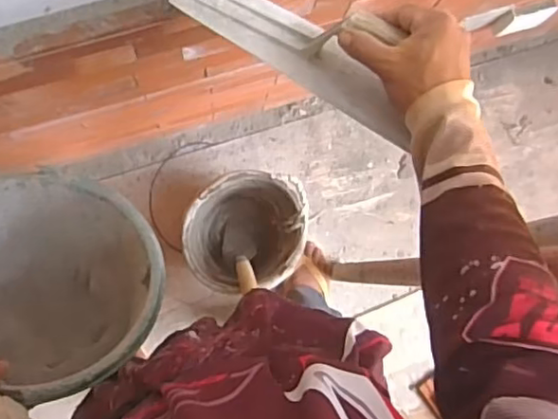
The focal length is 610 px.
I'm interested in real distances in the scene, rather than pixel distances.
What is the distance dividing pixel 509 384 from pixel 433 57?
0.888 ft

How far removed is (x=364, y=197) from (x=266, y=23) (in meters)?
0.84

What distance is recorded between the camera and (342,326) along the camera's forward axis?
1.933 feet

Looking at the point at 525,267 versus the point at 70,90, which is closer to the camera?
the point at 525,267

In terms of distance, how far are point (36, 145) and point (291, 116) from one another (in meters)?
0.57

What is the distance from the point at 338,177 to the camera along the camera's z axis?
4.696 ft

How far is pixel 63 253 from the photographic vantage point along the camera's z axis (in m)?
0.79

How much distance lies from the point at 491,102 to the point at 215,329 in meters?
1.09

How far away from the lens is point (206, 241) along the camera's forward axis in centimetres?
137.4

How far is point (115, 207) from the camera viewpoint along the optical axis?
704 mm

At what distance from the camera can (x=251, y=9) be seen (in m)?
0.64

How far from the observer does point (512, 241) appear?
0.48m

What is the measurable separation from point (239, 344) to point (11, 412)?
20.4cm

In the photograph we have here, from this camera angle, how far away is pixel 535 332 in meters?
0.42

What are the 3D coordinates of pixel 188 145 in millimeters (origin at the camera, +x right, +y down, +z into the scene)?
(-211, -147, 1414)

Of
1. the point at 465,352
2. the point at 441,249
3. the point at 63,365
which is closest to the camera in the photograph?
the point at 465,352

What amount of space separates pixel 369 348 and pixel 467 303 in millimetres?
142

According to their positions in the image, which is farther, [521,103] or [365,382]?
[521,103]

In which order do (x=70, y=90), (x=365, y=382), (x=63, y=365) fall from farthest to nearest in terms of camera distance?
(x=70, y=90)
(x=63, y=365)
(x=365, y=382)

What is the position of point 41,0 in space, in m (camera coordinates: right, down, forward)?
(-0.239, -0.209, 0.612)

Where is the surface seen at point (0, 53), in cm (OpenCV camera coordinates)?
(-29.9, -16.7, 65.0)

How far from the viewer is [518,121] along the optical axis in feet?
4.86
